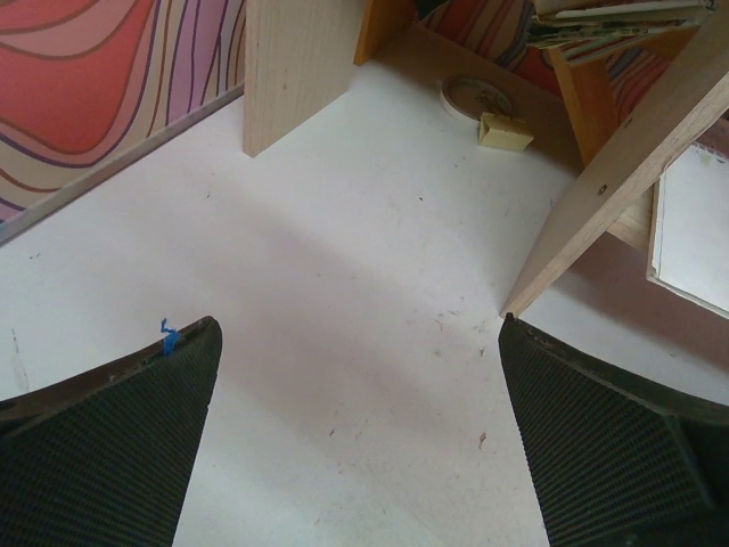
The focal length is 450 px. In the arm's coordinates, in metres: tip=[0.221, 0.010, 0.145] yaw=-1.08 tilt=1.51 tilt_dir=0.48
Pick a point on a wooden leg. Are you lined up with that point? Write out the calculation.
Wooden leg: at (689, 97)
Going straight down, the gripper lands at: (304, 443)
Offset right in the image ~ 0.152 m
Offset up in the image ~ 0.122 m
Image right, in the arm's axes = (cos(yaw), sin(yaw)) = (cos(-1.08), sin(-1.08)) = (0.471, -0.882)
Image up, in the arm's axes = (-sin(yaw), cos(yaw)) = (0.882, 0.471)
Move = offset right * image right + offset up * image up = 0.152 * (0.471, -0.882) + 0.122 * (0.882, 0.471) = (0.179, -0.077) m
New position = tip + move = (0.221, 0.010) + (0.179, -0.077) = (0.400, -0.067) m
Length of the move = sqrt(0.179**2 + (-0.077)**2) = 0.195 m
Lined up (within 0.02 m)? 0.195 >= 0.02, so no
